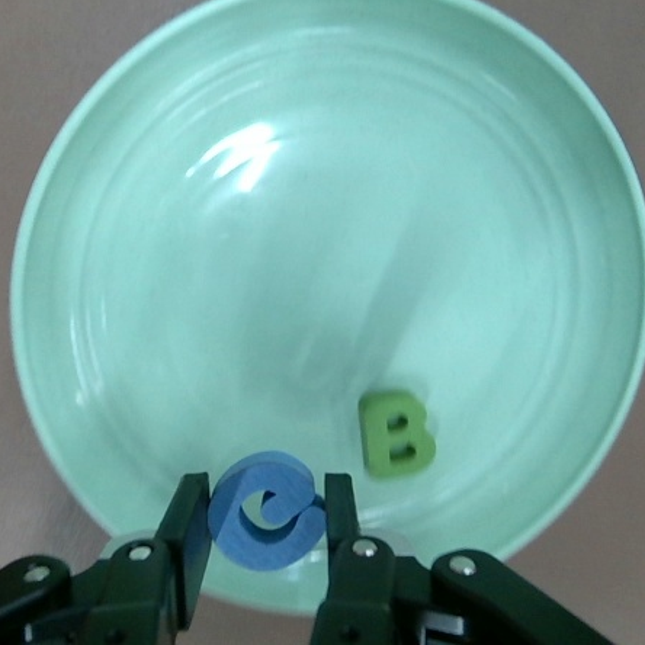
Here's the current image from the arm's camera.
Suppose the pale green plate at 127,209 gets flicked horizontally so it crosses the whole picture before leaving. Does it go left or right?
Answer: Right.
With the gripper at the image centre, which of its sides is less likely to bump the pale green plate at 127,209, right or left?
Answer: Right.
